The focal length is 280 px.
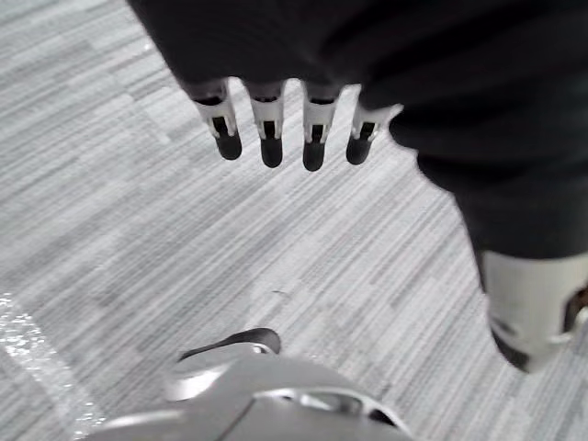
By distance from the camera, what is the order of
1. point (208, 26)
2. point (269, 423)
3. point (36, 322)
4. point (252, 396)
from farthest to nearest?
point (36, 322)
point (252, 396)
point (269, 423)
point (208, 26)

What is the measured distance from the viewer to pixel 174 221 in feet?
1.622

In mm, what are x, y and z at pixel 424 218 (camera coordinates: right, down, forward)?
(280, -24, 630)

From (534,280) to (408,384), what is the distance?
0.515 m

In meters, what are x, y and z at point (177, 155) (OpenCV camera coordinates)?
(-0.233, -0.138, 0.523)

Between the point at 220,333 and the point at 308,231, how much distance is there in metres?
0.243

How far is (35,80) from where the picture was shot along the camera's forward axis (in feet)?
1.594

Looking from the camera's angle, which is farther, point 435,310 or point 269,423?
point 435,310

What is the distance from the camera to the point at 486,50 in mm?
51

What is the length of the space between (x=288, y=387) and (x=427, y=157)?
0.254 meters

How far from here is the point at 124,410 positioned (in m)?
0.408

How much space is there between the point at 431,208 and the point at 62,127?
0.744 metres

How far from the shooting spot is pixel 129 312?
0.443 meters

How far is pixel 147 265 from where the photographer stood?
46.8cm

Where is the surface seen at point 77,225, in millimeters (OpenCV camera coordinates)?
(-368, -6, 457)

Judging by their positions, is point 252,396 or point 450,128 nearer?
point 450,128

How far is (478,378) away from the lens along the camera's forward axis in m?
0.565

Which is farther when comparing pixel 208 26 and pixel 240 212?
pixel 240 212

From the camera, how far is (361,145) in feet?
0.531

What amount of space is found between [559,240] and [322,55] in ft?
0.314

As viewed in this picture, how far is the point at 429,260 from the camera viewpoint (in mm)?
605

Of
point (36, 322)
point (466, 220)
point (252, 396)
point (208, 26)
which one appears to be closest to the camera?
point (208, 26)

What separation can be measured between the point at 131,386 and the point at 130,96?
0.502m
